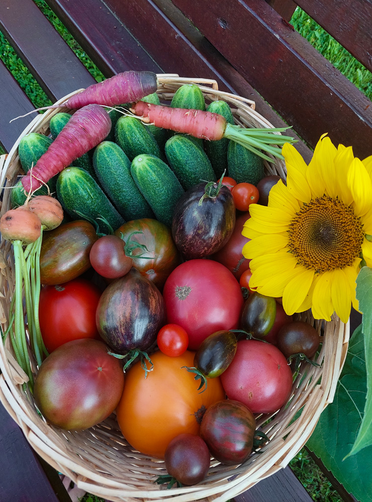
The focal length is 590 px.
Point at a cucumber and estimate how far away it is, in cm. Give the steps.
Pixel: (119, 182)
Edges: (100, 144), (138, 217)
Span in pixels = √((138 − 100)² + (217 − 144)²) = 82 px
Actual span ≈ 8.6 cm
Distance = focal length × actual span ÷ span in pixels = 590 × 8.6 ÷ 82 = 61.9 cm
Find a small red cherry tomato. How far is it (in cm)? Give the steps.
Pixel: (172, 340)
Edges: (166, 324), (178, 355)
Span in pixels = √((178 − 166)² + (355 − 324)²) = 33 px
Actual span ≈ 3.0 cm
Distance = focal length × actual span ÷ span in pixels = 590 × 3.0 ÷ 33 = 53.6 cm
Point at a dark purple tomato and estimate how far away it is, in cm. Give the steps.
Pixel: (79, 385)
Edges: (48, 421), (107, 350)
Span in pixels = √((107 − 48)² + (421 − 350)²) = 92 px
Actual span ≈ 7.9 cm
Distance = focal length × actual span ÷ span in pixels = 590 × 7.9 ÷ 92 = 50.7 cm
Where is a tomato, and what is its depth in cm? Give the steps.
Pixel: (163, 403)
Edges: (125, 439), (193, 359)
Span in pixels = √((193 − 125)² + (439 − 359)²) = 105 px
Actual span ≈ 9.4 cm
Distance = focal length × actual span ÷ span in pixels = 590 × 9.4 ÷ 105 = 52.8 cm
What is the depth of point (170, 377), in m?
0.53
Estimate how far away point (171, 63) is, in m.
0.79
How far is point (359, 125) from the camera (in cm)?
64.4
